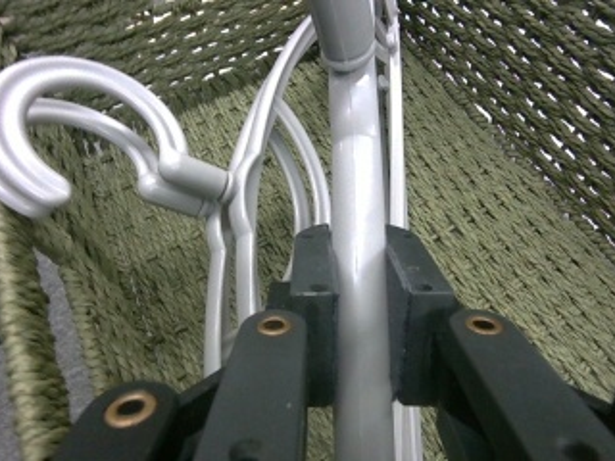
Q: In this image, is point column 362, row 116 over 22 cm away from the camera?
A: No.
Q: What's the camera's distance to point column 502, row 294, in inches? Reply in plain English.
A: Point column 502, row 294 appears at a camera distance of 8.5 in.
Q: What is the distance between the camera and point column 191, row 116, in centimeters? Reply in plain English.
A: The distance between the lens and point column 191, row 116 is 29.1 cm.
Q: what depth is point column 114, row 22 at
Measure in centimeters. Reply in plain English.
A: Point column 114, row 22 appears at a camera distance of 23.2 cm.
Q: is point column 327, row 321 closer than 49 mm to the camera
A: No.
